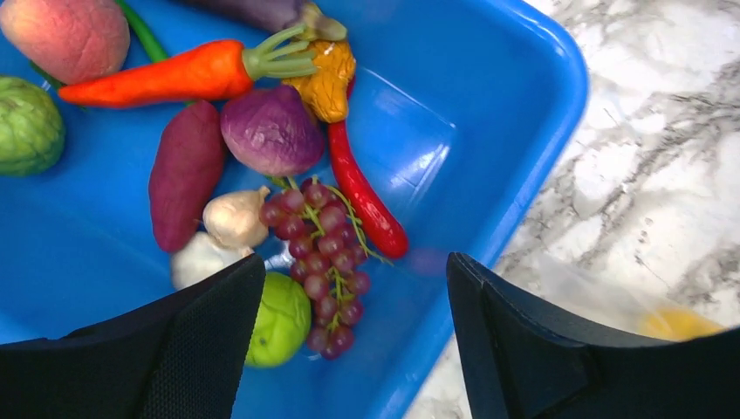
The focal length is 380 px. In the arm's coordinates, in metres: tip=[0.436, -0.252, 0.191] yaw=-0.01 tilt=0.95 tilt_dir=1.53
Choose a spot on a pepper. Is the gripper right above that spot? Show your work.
Pepper: at (381, 226)
Spot straight below the gripper: (354, 252)
Offset right in the picture ≈ 0.021 m
Offset up in the picture ≈ 0.020 m
Picture right, in the arm's axes = (cos(yaw), sin(yaw)) = (cos(-0.01), sin(-0.01)) = (1.000, -0.010)
Picture up, in the arm's axes = (-sin(yaw), cos(yaw)) = (0.010, 1.000)
Move = offset right × picture right + offset up × picture up = 0.021 × (1.000, -0.010) + 0.020 × (0.010, 1.000) = (0.021, 0.020) m
New position = tip + move = (0.436, -0.252) + (0.021, 0.020) = (0.457, -0.232) m
Distance to move = √(0.021² + 0.020²) = 0.029 m
Lined up (within 0.02 m)? 0.029 ≥ 0.02, so no
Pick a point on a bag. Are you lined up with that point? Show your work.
Bag: at (618, 305)
Spot straight below the gripper: (354, 252)
Offset right in the picture ≈ 0.234 m
Offset up in the picture ≈ -0.050 m
Picture right, in the arm's axes = (cos(yaw), sin(yaw)) = (cos(-0.01), sin(-0.01)) = (1.000, -0.010)
Picture up, in the arm's axes = (-sin(yaw), cos(yaw)) = (0.010, 1.000)
Move = offset right × picture right + offset up × picture up = 0.234 × (1.000, -0.010) + (-0.050) × (0.010, 1.000) = (0.234, -0.052) m
New position = tip + move = (0.436, -0.252) + (0.234, -0.052) = (0.670, -0.304) m
Distance to move = √(0.234² + (-0.052)²) = 0.240 m
Lined up (within 0.02 m)? 0.240 ≥ 0.02, so no
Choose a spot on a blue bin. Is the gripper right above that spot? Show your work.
Blue bin: at (469, 102)
Spot straight below the gripper: (354, 252)
Offset right in the picture ≈ 0.089 m
Offset up in the picture ≈ 0.115 m
Picture right, in the arm's axes = (cos(yaw), sin(yaw)) = (cos(-0.01), sin(-0.01)) = (1.000, -0.010)
Picture up, in the arm's axes = (-sin(yaw), cos(yaw)) = (0.010, 1.000)
Move = offset right × picture right + offset up × picture up = 0.089 × (1.000, -0.010) + 0.115 × (0.010, 1.000) = (0.090, 0.114) m
New position = tip + move = (0.436, -0.252) + (0.090, 0.114) = (0.526, -0.138) m
Distance to move = √(0.090² + 0.114²) = 0.145 m
Lined up (within 0.02 m)? 0.145 ≥ 0.02, so no
